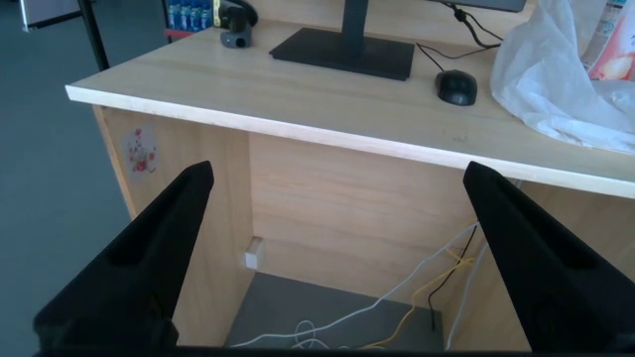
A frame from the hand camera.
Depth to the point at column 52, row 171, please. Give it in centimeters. approx. 172.6 centimeters
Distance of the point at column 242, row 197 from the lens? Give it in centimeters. approx. 96.3 centimeters
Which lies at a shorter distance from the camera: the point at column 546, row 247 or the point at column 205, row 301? the point at column 546, row 247
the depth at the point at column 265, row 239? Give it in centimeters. approx. 114.9 centimeters
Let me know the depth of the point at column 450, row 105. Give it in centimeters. approx. 43.0 centimeters
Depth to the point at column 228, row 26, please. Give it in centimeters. approx. 58.1 centimeters
